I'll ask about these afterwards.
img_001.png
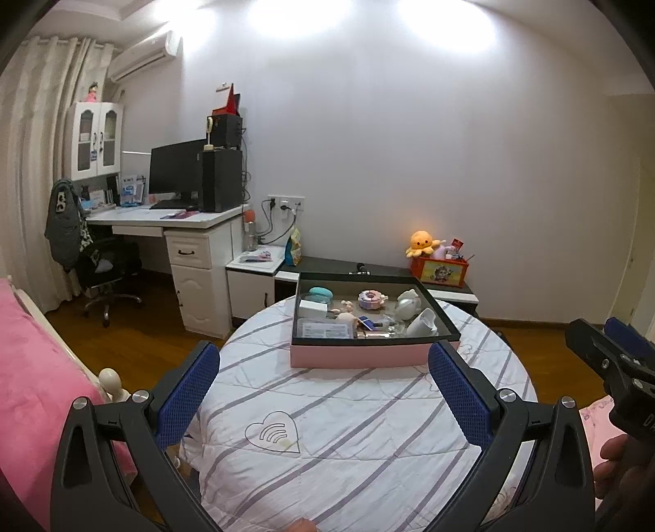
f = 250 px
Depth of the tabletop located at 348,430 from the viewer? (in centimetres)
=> Looks like 26.1 cm.
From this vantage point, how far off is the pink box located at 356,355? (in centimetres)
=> 35.6 cm, roughly.
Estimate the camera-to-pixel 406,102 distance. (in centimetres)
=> Approximately 122.0 cm.
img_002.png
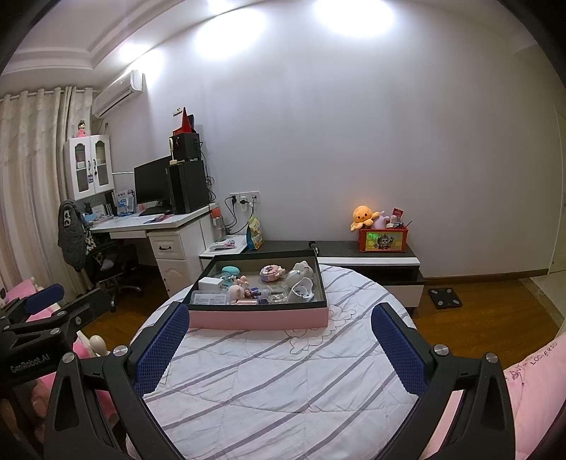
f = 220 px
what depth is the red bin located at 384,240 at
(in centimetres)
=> 127.5 cm from the camera.
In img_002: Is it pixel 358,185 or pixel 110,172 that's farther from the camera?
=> Pixel 110,172 is farther.
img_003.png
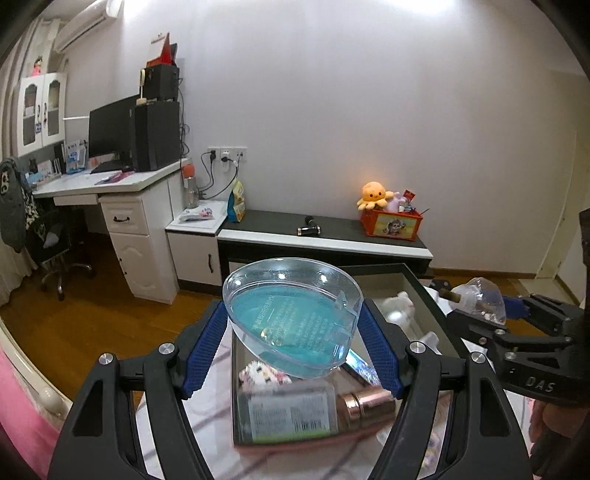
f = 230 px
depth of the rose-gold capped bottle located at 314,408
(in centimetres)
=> 16.1 cm.
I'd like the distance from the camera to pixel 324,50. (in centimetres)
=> Somewhere near 90.0 cm.
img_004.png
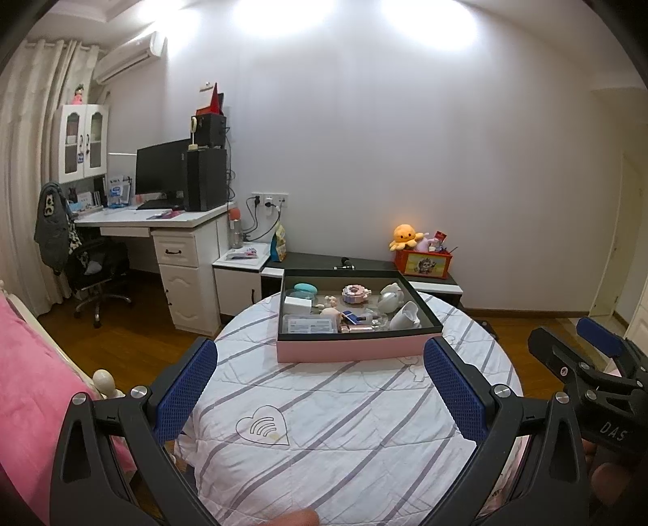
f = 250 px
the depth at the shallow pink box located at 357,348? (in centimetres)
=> The camera is 36.8 cm from the shallow pink box located at 357,348.
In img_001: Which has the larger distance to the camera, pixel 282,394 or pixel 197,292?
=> The farther one is pixel 197,292.
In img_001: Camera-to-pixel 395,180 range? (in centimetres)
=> Estimated at 141.1 cm.
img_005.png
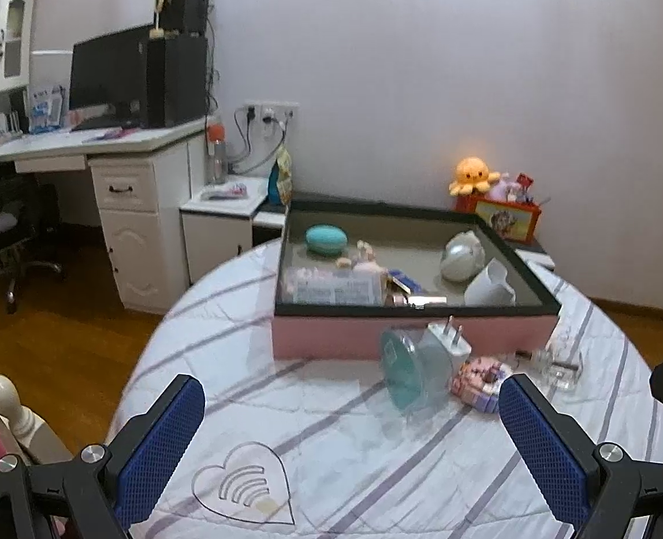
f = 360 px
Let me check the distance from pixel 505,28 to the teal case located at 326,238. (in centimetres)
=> Close to 134.6 cm.
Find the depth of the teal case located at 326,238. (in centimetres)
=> Maybe 43.6 cm.
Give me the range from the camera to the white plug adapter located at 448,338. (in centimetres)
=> 27.0 cm.
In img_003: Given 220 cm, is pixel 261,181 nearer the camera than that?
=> yes
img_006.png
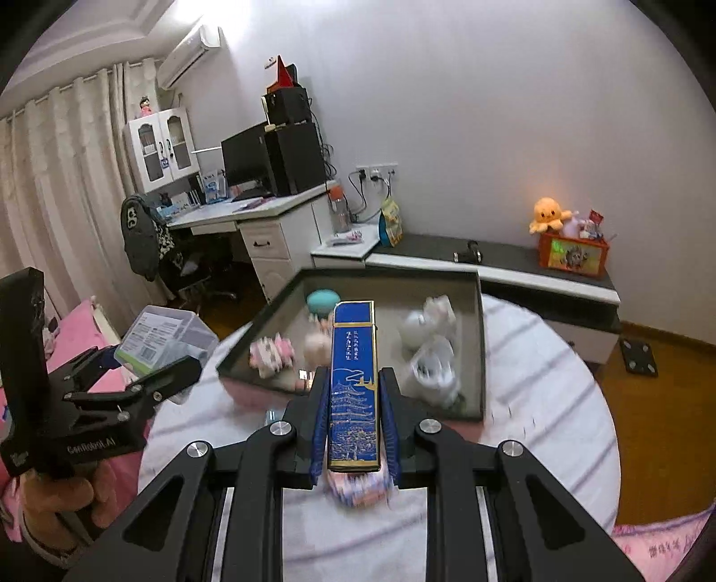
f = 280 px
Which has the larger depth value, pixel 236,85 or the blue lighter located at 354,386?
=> That's pixel 236,85.
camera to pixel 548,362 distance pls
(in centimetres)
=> 25.9 cm or so.
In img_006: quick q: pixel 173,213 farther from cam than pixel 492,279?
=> yes
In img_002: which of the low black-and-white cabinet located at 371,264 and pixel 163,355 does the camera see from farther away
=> The low black-and-white cabinet located at 371,264 lies farther out.
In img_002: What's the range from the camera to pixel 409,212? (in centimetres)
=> That's 136.3 cm.
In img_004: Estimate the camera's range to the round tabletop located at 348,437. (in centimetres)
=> 24.8 cm.
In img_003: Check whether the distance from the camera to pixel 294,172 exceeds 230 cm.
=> no
